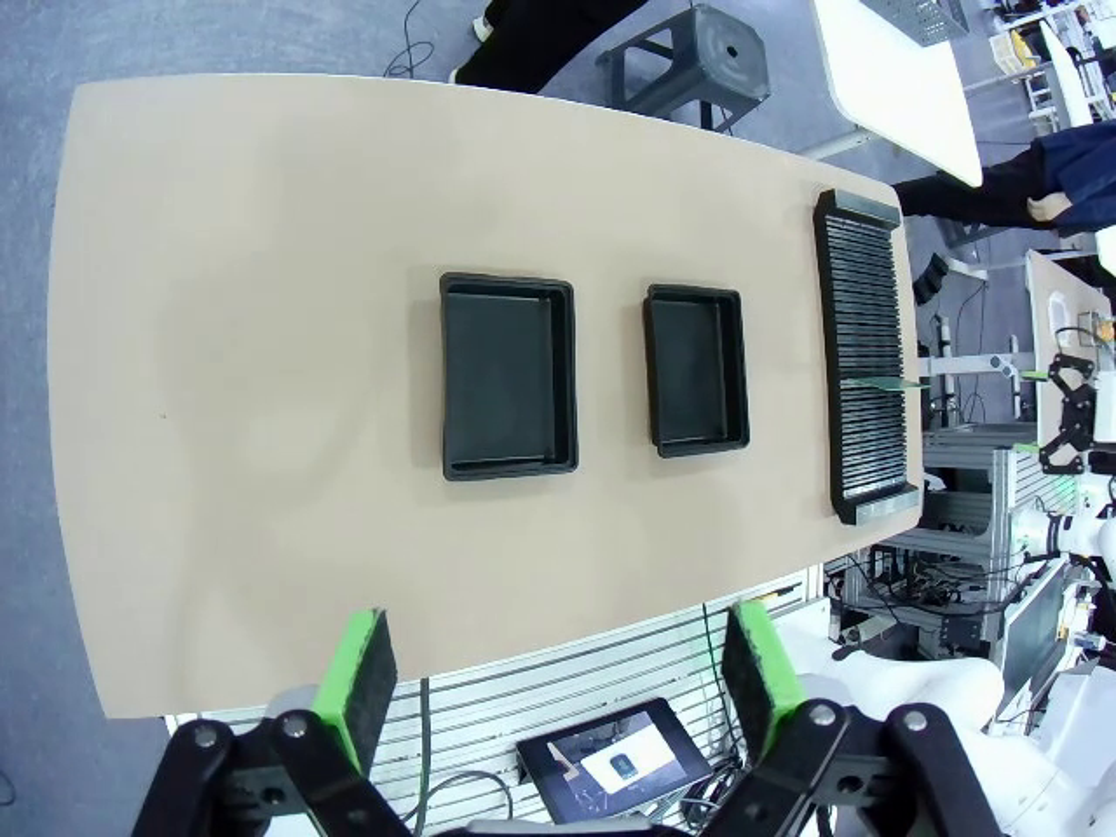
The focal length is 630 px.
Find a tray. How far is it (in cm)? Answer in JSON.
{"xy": [510, 426], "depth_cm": 61.8}
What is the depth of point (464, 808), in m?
0.742
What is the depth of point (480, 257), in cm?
60.1
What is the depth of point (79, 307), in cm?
42.4
